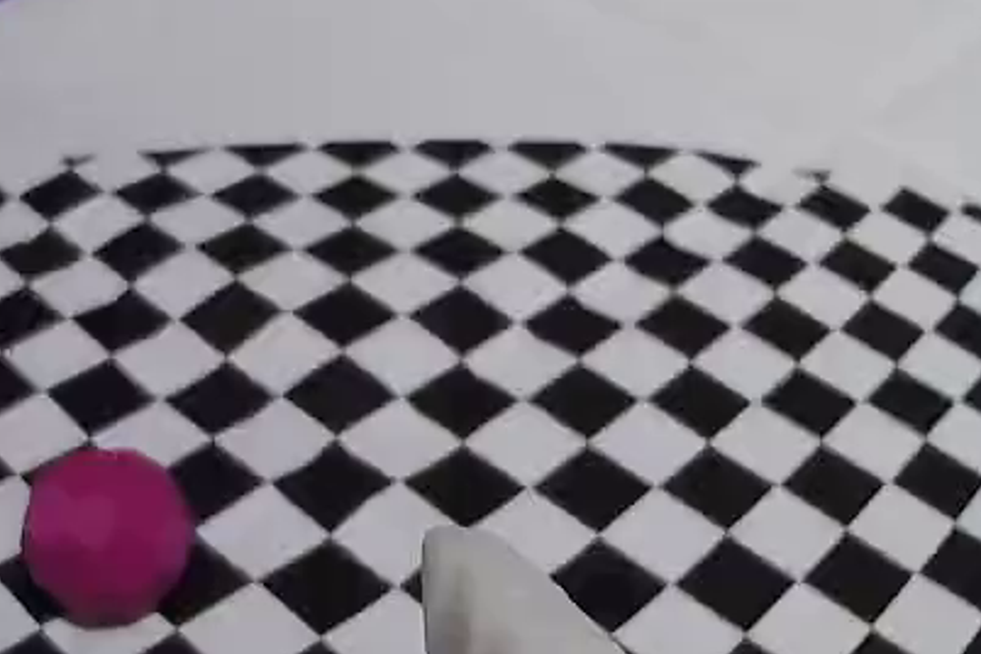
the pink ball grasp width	3.2 cm.
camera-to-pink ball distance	24.8 cm.
